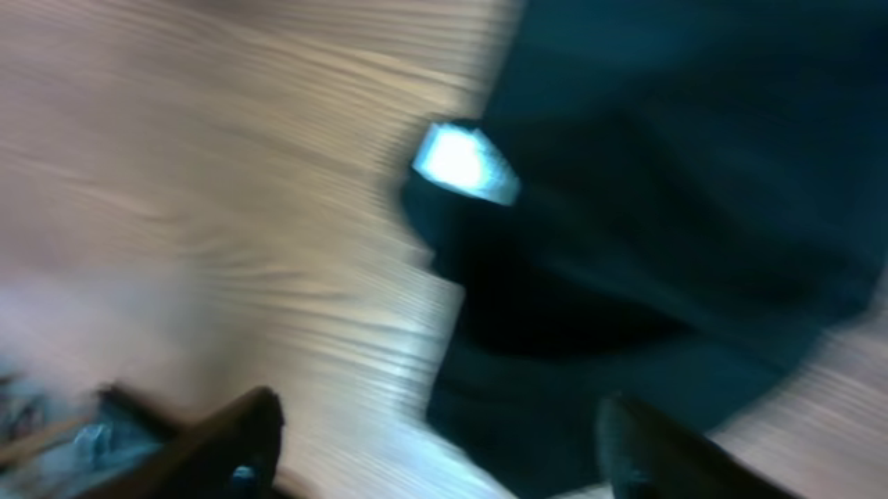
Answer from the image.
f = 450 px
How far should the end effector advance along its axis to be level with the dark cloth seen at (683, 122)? 164mm in the pointing direction.
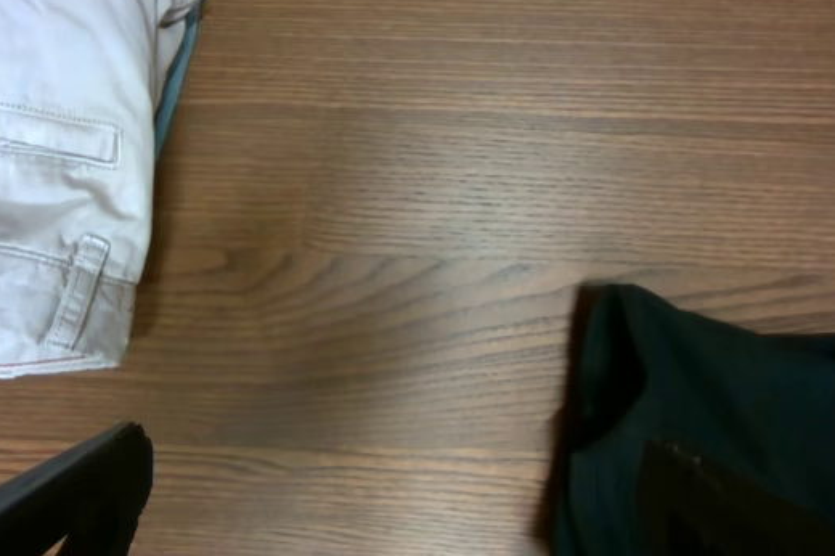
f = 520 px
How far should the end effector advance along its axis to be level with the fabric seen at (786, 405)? 187mm in the pointing direction.
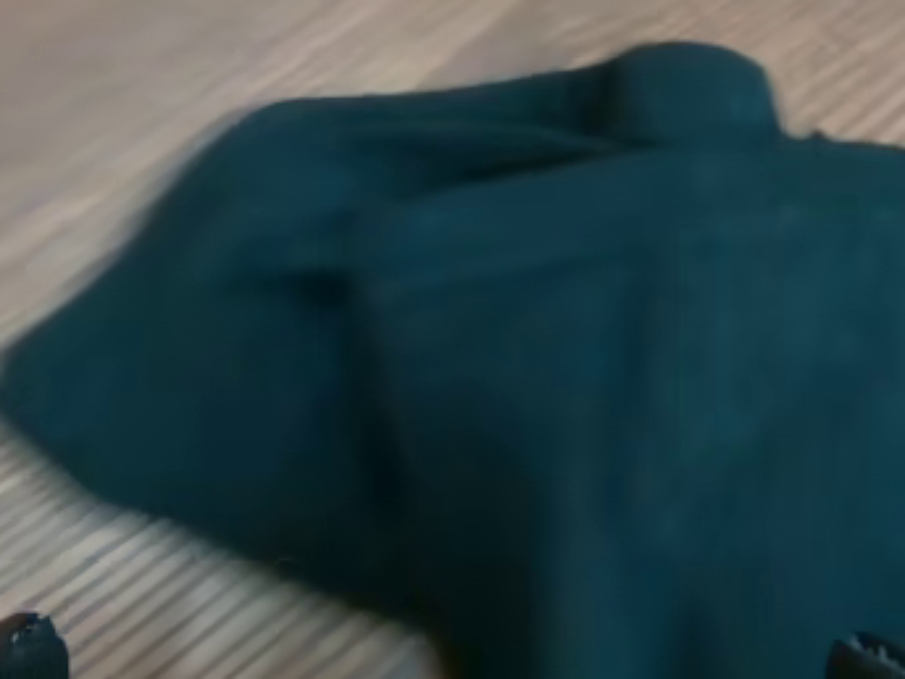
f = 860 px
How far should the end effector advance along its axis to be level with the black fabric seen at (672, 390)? 59mm in the pointing direction.
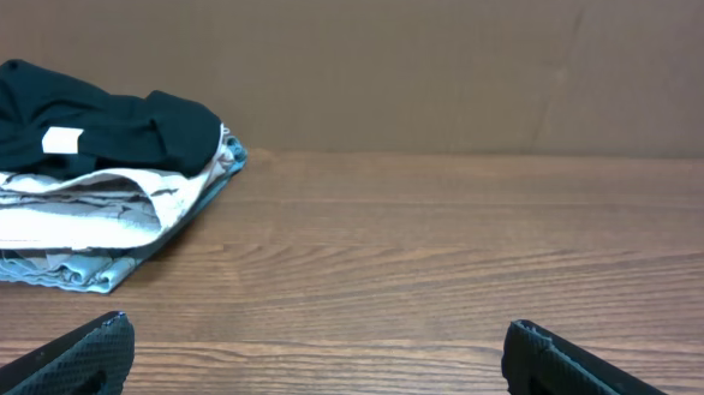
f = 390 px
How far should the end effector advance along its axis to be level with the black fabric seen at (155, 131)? 303mm in the pointing direction.
